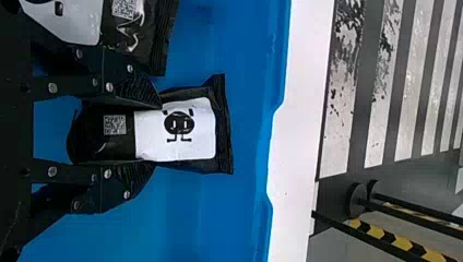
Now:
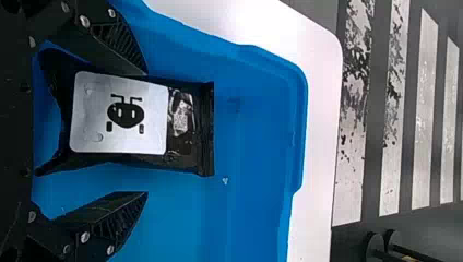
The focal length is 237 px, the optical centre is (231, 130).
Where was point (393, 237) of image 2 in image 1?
[376, 186]
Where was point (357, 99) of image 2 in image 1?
[349, 52]
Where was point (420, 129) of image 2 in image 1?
[410, 83]
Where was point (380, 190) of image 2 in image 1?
[366, 144]
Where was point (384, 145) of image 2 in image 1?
[374, 100]
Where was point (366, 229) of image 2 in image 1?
[351, 180]
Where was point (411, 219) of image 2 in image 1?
[393, 170]
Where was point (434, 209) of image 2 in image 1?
[414, 160]
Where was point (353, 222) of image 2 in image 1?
[339, 174]
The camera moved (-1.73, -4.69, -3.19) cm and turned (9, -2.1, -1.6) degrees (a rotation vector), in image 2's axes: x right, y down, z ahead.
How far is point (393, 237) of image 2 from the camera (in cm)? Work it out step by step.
Match in image 1: (376, 186)
Lens distortion: small
With the camera's turn undone = (376, 186) rotated by (-9, 2.1, 1.6) degrees = (394, 234)
Disparity in y = 234 - 237 = -3 px, too small to triangulate
Depth: about 222.6 cm
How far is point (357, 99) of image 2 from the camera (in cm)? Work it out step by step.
Match in image 1: (349, 52)
Lens distortion: small
With the camera's turn undone = (349, 52) rotated by (-9, 2.1, 1.6) degrees = (357, 94)
Disparity in y = 94 - 99 = -5 px, too small to triangulate
Depth: about 186.5 cm
